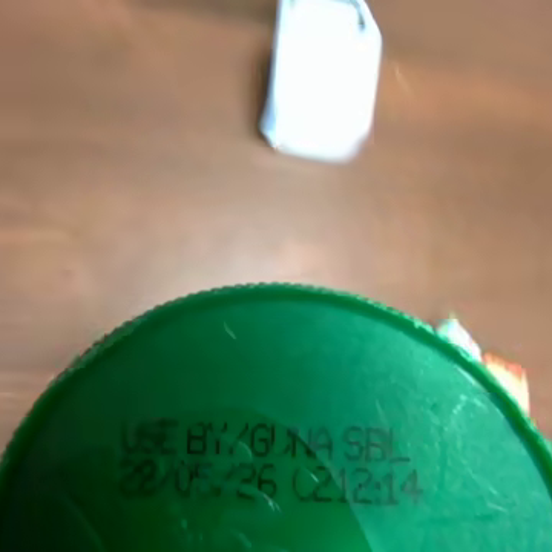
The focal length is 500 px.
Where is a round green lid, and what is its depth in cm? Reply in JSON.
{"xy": [273, 422], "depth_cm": 5.8}
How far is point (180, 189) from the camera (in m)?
0.466
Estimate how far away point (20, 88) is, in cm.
45.0
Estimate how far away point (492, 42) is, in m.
0.611
